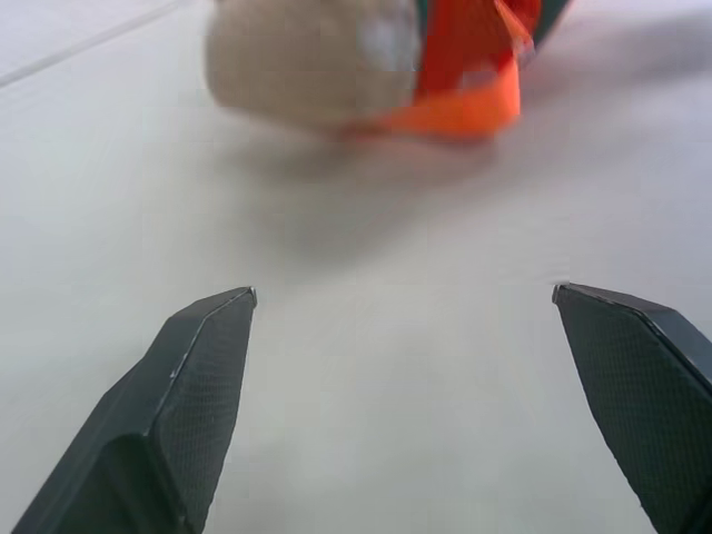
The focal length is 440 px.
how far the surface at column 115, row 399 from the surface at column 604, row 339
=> 8.3 cm
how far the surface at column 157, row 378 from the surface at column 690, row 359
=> 7.8 cm
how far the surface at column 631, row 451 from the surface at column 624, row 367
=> 1.4 cm
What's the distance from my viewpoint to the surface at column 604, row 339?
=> 8.2 cm
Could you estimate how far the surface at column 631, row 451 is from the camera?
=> 7.5 cm
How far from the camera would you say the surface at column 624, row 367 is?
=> 7.6 cm
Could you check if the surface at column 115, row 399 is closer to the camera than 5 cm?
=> No
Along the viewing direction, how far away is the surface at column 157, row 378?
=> 6.3 cm
